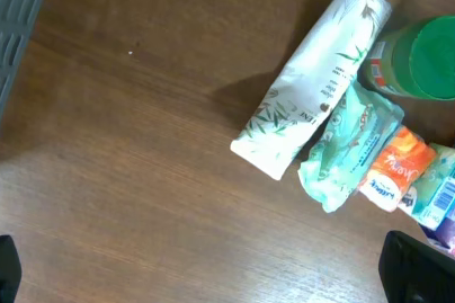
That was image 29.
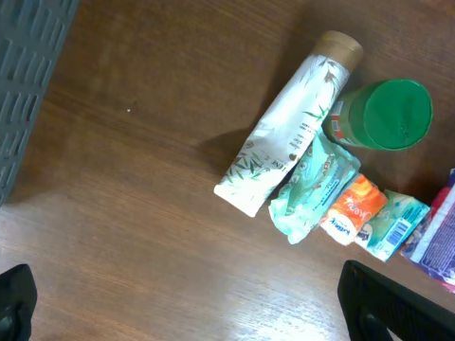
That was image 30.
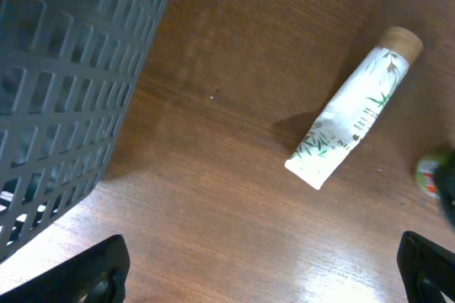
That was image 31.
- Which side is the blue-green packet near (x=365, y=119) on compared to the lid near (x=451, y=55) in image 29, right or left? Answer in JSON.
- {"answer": "left"}
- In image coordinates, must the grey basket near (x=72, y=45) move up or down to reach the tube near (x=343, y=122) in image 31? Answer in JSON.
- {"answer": "down"}
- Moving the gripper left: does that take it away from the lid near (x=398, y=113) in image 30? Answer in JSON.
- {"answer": true}
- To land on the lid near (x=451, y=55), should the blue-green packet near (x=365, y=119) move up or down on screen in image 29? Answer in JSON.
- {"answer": "up"}
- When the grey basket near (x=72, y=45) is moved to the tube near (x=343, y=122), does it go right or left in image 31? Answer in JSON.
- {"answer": "right"}
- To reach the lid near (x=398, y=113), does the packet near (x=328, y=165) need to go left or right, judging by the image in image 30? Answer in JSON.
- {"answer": "right"}
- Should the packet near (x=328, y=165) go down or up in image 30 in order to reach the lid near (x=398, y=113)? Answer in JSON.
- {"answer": "up"}
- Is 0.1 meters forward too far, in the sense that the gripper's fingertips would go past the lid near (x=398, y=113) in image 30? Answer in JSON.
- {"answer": false}
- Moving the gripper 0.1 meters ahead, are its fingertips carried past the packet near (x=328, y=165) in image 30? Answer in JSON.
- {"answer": false}
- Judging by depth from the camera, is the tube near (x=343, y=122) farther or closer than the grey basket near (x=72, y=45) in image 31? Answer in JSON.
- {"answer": "farther"}
